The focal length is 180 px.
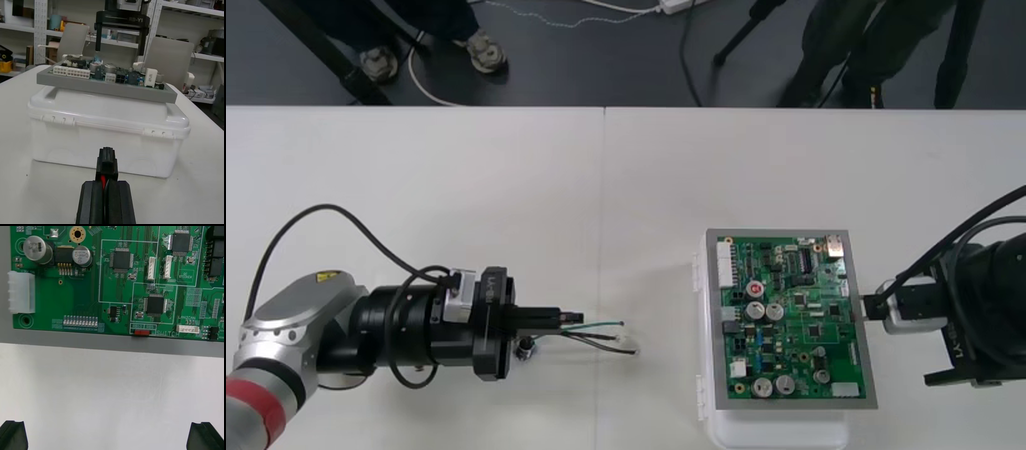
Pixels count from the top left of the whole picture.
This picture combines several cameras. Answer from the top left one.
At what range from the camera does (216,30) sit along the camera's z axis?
2.56 m

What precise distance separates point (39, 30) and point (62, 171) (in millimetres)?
2558

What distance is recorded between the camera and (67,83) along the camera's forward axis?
25.0 centimetres

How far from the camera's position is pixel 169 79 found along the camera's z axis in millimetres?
1836

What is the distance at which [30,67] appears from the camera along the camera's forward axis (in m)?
1.87

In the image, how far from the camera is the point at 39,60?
2321 mm

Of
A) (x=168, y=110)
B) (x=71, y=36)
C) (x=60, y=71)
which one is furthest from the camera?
(x=71, y=36)

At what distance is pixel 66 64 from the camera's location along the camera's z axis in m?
0.30

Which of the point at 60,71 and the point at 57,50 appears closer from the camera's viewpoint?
the point at 60,71

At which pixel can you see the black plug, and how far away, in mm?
[107,161], 115 mm

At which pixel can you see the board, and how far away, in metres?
(102,74), 0.273 metres

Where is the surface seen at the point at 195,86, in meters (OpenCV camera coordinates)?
(1.353, -0.425, 2.977)

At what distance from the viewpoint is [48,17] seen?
2.47 meters

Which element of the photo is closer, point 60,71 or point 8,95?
point 60,71

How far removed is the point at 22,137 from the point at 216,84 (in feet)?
10.49

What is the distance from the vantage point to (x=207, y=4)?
7.659 ft

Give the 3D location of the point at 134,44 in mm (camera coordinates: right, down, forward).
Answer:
(295, -897, 2408)

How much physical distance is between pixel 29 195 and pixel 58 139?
0.275 ft

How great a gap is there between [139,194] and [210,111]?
291.4cm
